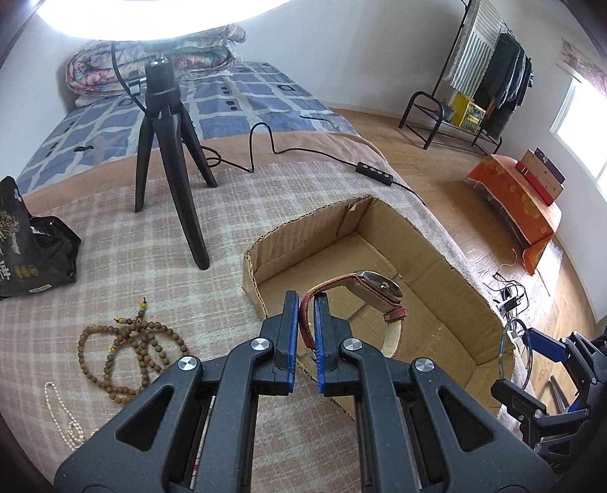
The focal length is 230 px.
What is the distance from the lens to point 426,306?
23.8 cm

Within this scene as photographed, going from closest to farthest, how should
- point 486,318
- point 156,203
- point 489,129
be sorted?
point 486,318
point 156,203
point 489,129

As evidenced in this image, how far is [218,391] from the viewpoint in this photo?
0.053 m

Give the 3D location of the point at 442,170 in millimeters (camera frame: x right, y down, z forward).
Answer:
(915, -453, 1298)

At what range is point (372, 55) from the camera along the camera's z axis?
1248mm

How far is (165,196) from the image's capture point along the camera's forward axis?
273 millimetres

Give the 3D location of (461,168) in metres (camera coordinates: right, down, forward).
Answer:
(1.236, -0.556, 1.466)

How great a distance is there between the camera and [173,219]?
0.830 feet

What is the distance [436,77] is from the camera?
148.1 cm

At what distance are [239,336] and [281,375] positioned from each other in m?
0.138

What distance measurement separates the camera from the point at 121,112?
45.0 centimetres

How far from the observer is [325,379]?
0.213 feet

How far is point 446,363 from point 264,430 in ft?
0.637

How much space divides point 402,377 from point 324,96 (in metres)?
1.774

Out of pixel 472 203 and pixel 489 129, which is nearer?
pixel 472 203

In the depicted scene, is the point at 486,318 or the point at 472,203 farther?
the point at 472,203

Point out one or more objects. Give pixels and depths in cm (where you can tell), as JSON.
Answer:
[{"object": "black tripod", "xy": [167, 159], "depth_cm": 16.8}, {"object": "checked blanket", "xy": [114, 235], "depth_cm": 21.6}, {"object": "wristwatch", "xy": [374, 290], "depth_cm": 11.8}, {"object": "orange-covered bench", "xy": [520, 201]}, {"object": "bright window", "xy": [584, 125]}, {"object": "open cardboard box", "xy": [448, 266], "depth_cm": 20.9}]

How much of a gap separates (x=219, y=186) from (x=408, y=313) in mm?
288
